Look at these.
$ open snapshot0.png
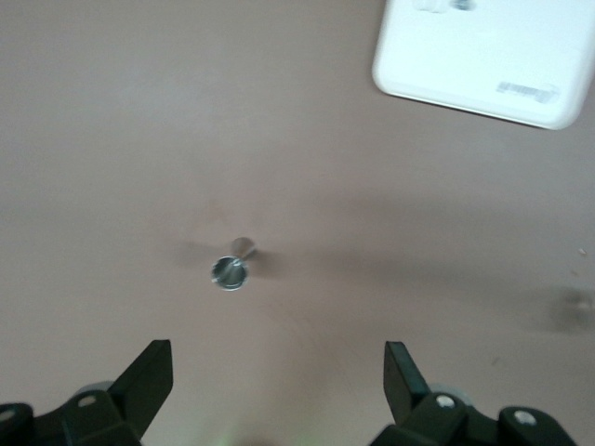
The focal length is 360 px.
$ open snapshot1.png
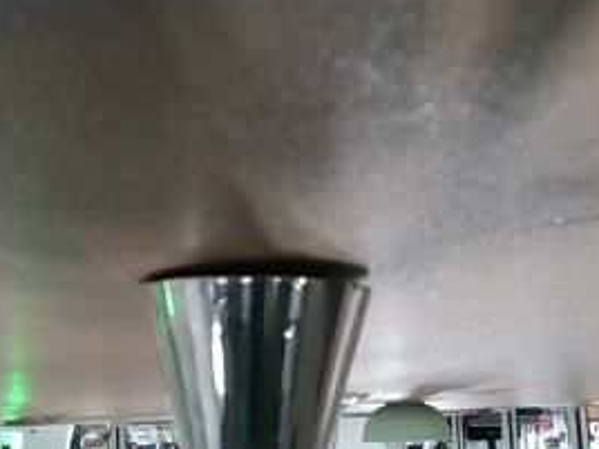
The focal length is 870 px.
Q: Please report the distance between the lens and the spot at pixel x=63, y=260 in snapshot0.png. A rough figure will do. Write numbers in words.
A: twenty-three inches
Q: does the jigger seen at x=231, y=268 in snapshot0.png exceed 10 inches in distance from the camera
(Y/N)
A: Y
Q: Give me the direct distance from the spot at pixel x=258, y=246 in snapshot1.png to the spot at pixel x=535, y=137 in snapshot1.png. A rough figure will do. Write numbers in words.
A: two inches
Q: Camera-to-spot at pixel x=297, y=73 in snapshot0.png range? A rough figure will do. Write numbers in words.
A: twenty-one inches
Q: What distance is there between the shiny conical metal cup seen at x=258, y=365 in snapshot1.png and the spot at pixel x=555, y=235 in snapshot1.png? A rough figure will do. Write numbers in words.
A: two inches
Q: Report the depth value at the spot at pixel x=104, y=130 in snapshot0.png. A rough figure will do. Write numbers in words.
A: twenty-one inches
